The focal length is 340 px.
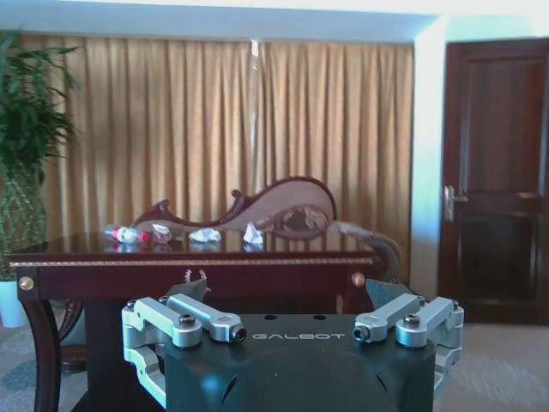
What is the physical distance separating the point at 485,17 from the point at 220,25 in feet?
6.426

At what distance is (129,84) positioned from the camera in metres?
3.074

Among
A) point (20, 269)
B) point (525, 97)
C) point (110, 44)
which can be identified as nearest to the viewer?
point (20, 269)

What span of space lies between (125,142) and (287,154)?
152.7 centimetres

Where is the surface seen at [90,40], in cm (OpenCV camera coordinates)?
(-163.9, -151.9, 301.7)

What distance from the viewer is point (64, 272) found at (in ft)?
3.483

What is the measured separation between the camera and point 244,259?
109.9 centimetres

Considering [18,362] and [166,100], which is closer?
[18,362]

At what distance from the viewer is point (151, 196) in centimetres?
317.9

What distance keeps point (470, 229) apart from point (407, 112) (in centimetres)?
144.1

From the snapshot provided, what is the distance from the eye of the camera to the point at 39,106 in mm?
2411

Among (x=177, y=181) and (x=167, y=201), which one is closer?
(x=167, y=201)

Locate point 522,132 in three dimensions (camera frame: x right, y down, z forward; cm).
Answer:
(175.0, -52.5, 231.3)

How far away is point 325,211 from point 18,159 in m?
2.293

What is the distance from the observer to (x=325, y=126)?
3279mm

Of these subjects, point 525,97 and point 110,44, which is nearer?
point 525,97

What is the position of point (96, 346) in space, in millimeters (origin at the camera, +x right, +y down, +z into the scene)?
(-781, 619, 1488)

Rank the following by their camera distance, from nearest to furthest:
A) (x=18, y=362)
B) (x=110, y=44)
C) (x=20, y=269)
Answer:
(x=20, y=269) → (x=18, y=362) → (x=110, y=44)

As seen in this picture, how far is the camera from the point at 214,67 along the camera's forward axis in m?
3.123

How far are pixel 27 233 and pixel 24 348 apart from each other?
80.6 cm

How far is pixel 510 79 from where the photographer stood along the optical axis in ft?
7.576

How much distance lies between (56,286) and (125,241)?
0.253 meters

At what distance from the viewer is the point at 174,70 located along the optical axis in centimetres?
309.9
